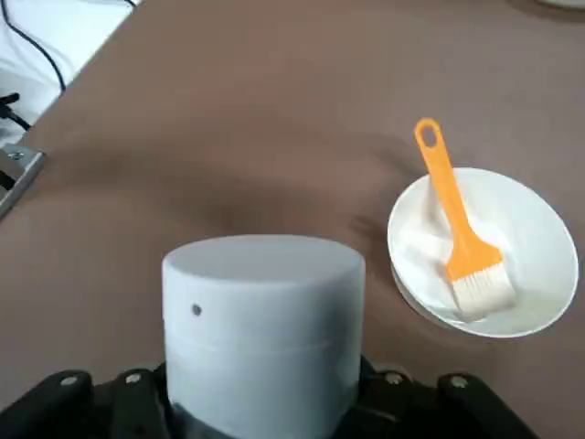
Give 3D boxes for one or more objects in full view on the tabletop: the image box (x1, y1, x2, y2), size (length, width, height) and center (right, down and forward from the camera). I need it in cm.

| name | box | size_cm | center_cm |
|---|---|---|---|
| white bowl | [388, 168, 579, 338] | [11.4, 11.3, 4.7] | [12.4, 2.6, 24.9] |

